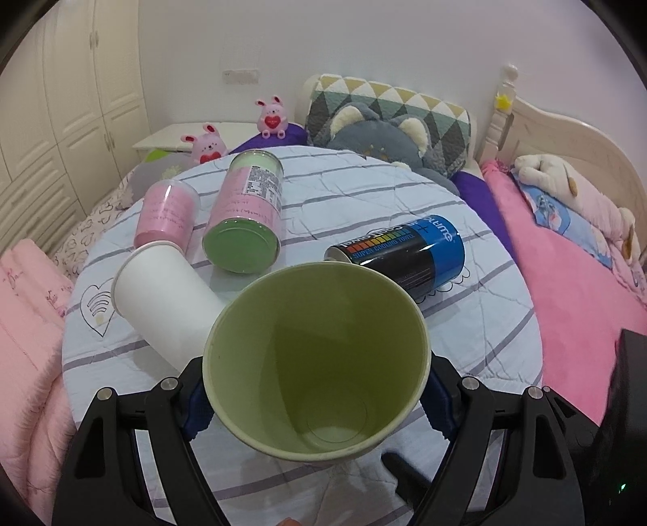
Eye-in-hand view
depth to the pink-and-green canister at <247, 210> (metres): 0.18
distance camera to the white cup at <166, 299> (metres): 0.13
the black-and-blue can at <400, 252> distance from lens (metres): 0.17
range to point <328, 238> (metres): 0.26
